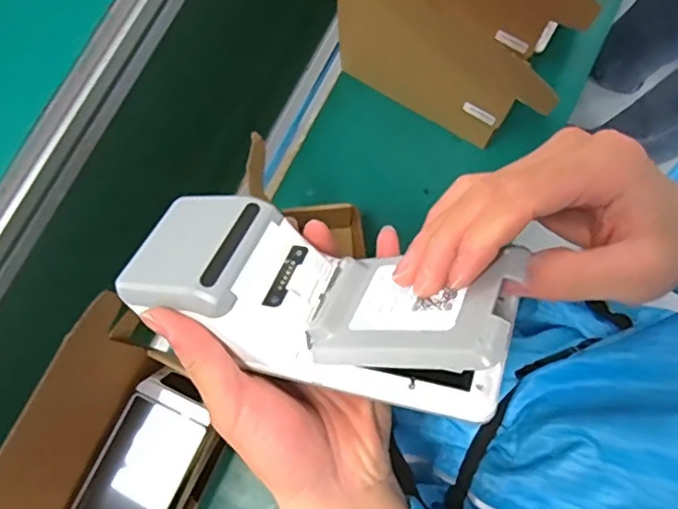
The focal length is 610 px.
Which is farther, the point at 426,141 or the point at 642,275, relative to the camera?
the point at 426,141

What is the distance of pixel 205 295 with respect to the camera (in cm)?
30.1

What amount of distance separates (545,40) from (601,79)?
1.03 meters

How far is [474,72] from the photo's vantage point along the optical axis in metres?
0.63

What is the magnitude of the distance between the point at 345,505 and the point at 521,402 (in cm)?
16.9

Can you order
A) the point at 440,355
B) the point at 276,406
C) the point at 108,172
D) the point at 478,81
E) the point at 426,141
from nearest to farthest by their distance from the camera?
the point at 440,355, the point at 276,406, the point at 478,81, the point at 426,141, the point at 108,172

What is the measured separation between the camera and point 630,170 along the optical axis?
0.912 feet

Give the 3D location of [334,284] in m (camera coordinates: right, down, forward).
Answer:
(-0.003, 0.016, 0.332)

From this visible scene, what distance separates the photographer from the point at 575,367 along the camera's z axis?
386 mm

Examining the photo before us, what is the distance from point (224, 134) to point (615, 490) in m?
0.83

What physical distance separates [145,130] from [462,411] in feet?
2.80

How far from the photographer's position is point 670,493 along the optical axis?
0.29 meters

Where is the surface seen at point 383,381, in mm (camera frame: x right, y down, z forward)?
(22, 63, 301)

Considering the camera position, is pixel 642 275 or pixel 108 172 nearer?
pixel 642 275

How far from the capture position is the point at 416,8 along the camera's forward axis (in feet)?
1.93

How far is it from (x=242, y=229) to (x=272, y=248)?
19mm

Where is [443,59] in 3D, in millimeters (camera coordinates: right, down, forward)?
(110, -205, 639)

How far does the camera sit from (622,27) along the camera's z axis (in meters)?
1.38

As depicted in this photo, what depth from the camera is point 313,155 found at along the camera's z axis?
0.81 metres

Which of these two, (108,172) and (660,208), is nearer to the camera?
(660,208)

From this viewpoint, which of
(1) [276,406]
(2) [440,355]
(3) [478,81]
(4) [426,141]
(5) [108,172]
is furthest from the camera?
(5) [108,172]

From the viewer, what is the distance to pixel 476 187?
294 millimetres

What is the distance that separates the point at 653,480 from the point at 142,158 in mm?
909
